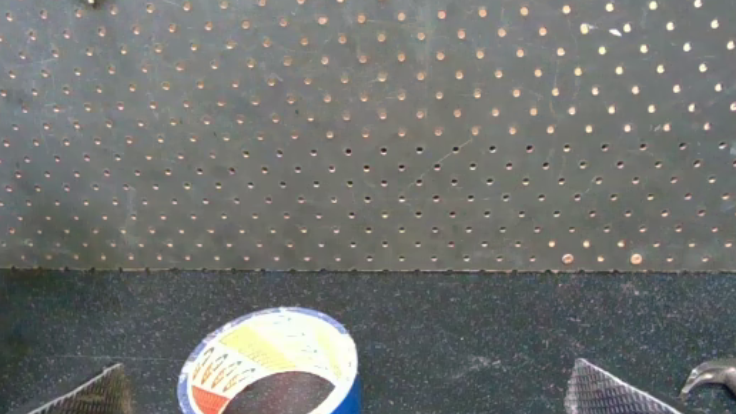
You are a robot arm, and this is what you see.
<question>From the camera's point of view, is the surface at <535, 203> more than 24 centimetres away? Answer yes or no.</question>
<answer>Yes.</answer>
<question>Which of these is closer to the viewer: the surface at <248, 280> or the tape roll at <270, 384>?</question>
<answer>The tape roll at <270, 384>.</answer>
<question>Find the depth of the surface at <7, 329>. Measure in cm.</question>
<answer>Around 33.6 centimetres.</answer>
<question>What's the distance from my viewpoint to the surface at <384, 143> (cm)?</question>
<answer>Around 33.7 centimetres.</answer>
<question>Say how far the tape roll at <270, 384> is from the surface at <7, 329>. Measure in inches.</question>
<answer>Around 8.5 inches.</answer>
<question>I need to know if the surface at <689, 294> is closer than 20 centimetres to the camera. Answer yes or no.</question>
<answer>No.</answer>
